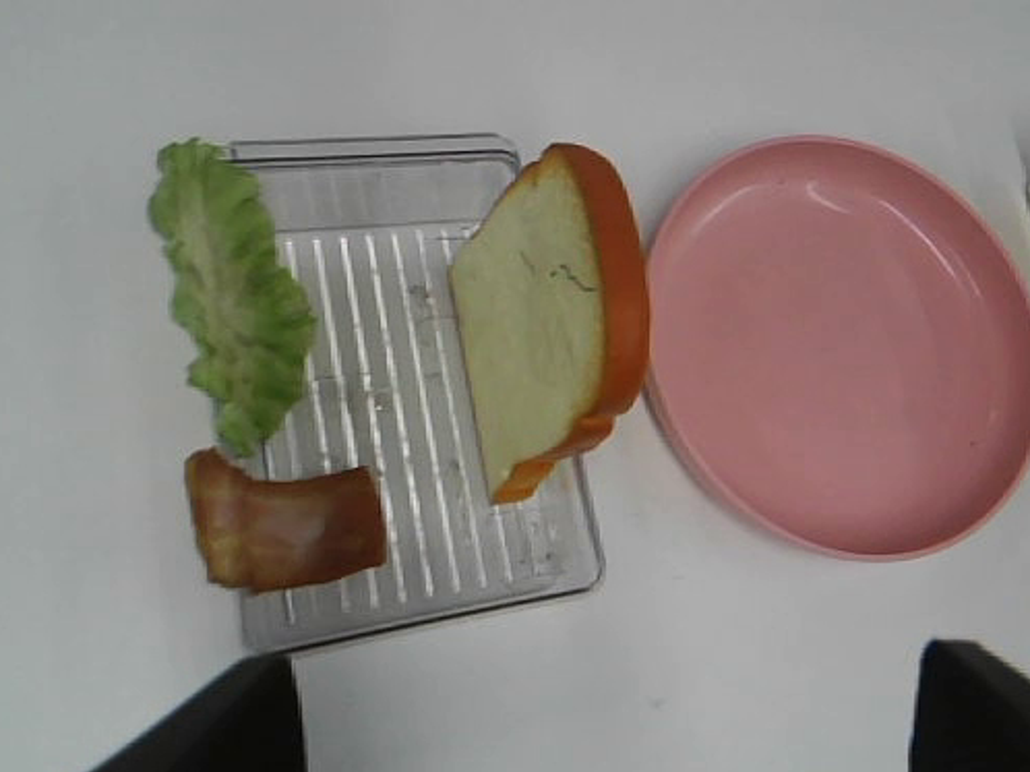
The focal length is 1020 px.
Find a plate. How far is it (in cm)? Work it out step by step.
Position in the image: (846, 383)
Endpoints: (843, 555), (849, 141)
Apparent span = sqrt((849 - 843)**2 + (555 - 141)**2) = 414 px
True span ~ 20.5 cm
Distance from the camera = focal length * true span / apparent span = 1020 * 20.5 / 414 = 50.5 cm
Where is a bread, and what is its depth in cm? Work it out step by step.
Position in the image: (549, 284)
Endpoints: (528, 167), (579, 450)
Apparent span = sqrt((579 - 528)**2 + (450 - 167)**2) = 288 px
True span ~ 10.3 cm
Distance from the camera = focal length * true span / apparent span = 1020 * 10.3 / 288 = 36.5 cm
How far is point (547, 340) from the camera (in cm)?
36.4
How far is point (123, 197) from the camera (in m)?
0.424
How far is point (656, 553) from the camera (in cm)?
45.1
